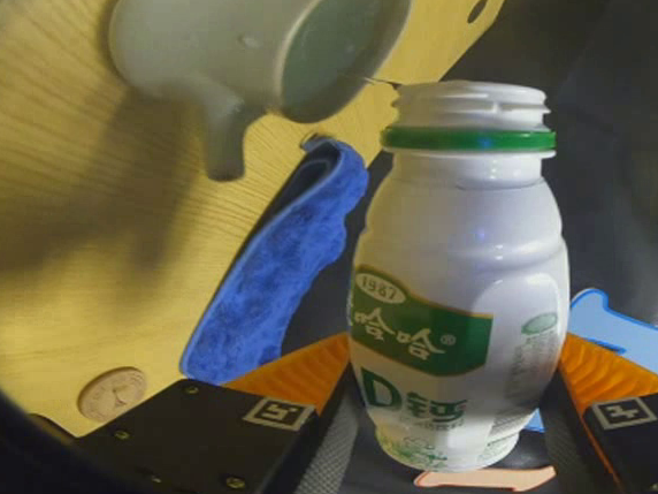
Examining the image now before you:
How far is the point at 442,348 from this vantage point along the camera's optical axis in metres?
0.077

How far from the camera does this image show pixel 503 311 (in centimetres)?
7.0

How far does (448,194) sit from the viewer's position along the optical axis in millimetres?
71

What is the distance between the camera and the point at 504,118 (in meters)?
0.065

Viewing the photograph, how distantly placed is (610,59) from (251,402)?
733 millimetres

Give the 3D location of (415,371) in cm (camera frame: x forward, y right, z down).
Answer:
(8.5, 2.1, 3.8)

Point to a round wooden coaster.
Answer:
(113,392)

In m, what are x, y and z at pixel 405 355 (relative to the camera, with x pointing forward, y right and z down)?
(0.084, 0.018, 0.032)

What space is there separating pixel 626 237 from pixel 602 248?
0.190 feet

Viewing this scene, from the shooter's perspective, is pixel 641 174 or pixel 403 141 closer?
pixel 403 141

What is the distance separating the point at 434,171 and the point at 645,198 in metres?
0.603

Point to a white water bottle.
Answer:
(458, 280)

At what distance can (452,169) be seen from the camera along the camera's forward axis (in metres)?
0.069

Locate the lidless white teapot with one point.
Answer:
(234, 33)

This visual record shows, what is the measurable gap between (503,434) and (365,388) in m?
0.056

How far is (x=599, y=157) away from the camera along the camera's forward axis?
0.451m

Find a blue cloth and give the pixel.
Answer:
[275,274]

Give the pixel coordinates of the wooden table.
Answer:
(39, 233)

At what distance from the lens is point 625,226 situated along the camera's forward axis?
39.9 cm

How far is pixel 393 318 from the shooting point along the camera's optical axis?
0.270 ft

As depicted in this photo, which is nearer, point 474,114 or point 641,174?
point 474,114

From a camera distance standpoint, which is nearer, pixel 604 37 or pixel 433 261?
pixel 433 261
